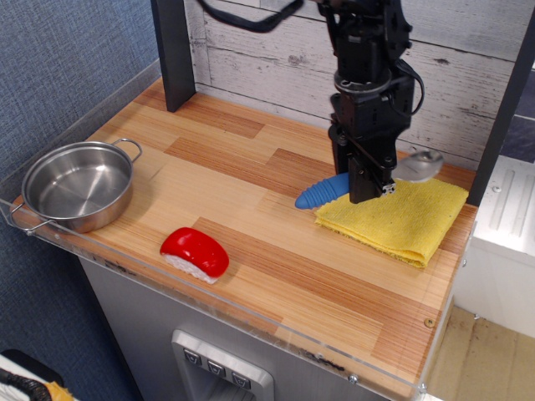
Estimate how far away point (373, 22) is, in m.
0.342
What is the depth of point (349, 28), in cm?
33.9
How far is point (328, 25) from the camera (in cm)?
33.8
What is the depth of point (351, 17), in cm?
36.2
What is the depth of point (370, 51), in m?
0.331
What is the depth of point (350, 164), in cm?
43.5
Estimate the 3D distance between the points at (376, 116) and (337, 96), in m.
0.063
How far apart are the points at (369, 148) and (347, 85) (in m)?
0.049
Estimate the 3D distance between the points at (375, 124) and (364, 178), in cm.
4.1
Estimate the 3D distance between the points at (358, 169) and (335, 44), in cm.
9.2
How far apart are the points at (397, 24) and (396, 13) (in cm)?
0.9
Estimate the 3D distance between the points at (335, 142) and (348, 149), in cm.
1.4
